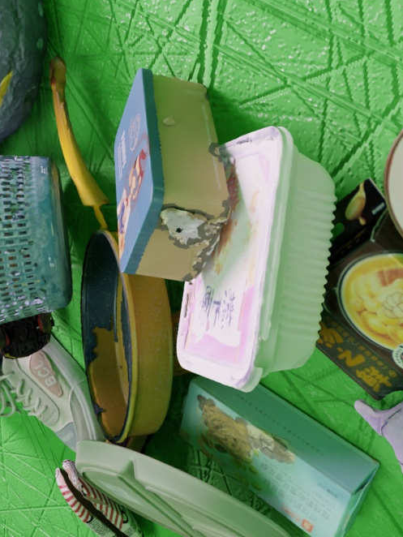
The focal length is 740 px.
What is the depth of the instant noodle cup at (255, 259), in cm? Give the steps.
Endpoints: (278, 127), (241, 391)
Physical size: about 19.0 cm
Size in the image = sqrt((278 - 241)^2 + (391 - 127)^2) = 267 px
Depth = focal length * physical size / size in the image = 740 * 19.0 / 267 = 52.7 cm
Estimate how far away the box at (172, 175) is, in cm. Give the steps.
Endpoints: (168, 76), (175, 280)
Physical size: about 15.9 cm
Size in the image = sqrt((175 - 168)^2 + (280 - 76)^2) = 204 px
Depth = focal length * physical size / size in the image = 740 * 15.9 / 204 = 57.7 cm
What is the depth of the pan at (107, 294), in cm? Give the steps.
Endpoints: (63, 62), (110, 440)
Physical size: about 35.4 cm
Size in the image = sqrt((110 - 63)^2 + (440 - 62)^2) = 381 px
Depth = focal length * physical size / size in the image = 740 * 35.4 / 381 = 68.8 cm
